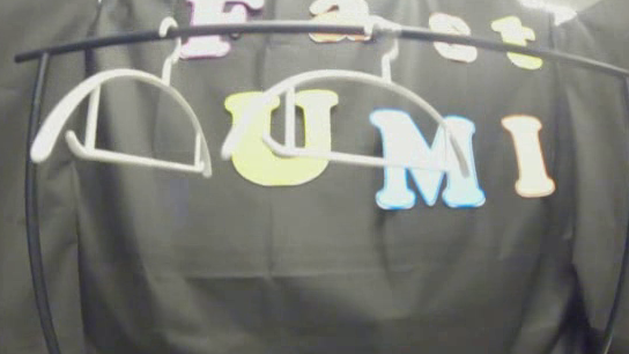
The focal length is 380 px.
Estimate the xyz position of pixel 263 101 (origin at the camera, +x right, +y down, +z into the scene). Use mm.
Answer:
(-41, -70, 293)

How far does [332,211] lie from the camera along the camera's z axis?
98.8 cm

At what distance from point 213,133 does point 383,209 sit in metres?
0.557

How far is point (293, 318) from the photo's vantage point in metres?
0.930

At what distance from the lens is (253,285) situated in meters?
0.953

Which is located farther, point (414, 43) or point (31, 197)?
point (414, 43)

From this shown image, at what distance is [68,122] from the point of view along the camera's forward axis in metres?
1.004

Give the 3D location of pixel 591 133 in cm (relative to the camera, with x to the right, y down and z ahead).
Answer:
(88.6, -16.6, 93.3)

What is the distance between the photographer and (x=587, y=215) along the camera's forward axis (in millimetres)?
878

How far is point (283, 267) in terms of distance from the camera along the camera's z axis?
0.960 meters

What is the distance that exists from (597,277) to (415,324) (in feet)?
1.838

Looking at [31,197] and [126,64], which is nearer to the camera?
[31,197]

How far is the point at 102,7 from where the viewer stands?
117.5 centimetres

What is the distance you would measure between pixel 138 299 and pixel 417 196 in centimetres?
88.8

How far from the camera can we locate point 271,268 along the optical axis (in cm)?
96.0

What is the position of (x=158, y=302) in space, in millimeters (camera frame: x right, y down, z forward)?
(-452, 415, 955)

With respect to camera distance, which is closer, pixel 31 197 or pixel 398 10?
pixel 31 197

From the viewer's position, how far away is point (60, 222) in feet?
3.129

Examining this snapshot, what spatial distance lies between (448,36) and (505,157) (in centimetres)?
73.5

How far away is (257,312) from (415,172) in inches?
24.32

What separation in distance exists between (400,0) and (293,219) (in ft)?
3.071
